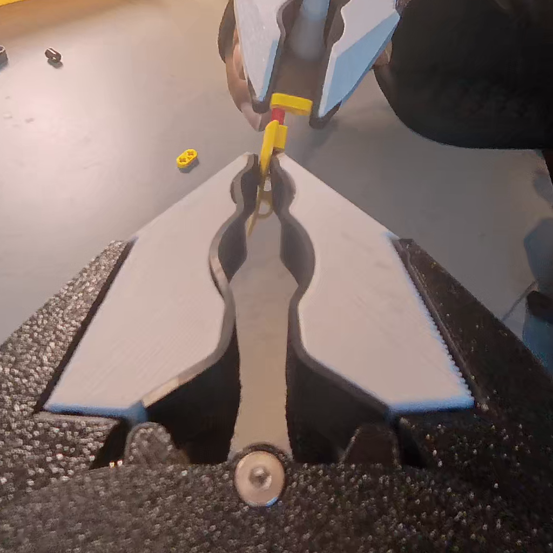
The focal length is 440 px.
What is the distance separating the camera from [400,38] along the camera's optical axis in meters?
0.318

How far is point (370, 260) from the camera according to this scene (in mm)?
92

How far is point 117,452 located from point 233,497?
1.9 cm

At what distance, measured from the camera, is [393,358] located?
75 millimetres

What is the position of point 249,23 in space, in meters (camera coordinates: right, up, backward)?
(-0.011, 0.097, -0.153)

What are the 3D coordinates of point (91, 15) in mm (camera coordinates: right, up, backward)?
(-153, 215, -325)

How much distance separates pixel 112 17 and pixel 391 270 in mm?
359

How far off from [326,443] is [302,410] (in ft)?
0.414

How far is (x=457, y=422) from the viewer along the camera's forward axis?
0.221 feet

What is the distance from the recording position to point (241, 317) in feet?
0.726

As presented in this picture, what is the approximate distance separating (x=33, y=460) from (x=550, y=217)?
33.5cm

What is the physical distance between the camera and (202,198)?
10.9 cm

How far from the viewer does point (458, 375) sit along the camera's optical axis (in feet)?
0.238

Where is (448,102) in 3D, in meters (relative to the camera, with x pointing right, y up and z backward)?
(0.133, 0.136, -0.319)

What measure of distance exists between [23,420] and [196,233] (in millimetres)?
48

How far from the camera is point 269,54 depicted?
146 millimetres

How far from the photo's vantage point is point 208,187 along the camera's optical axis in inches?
4.43
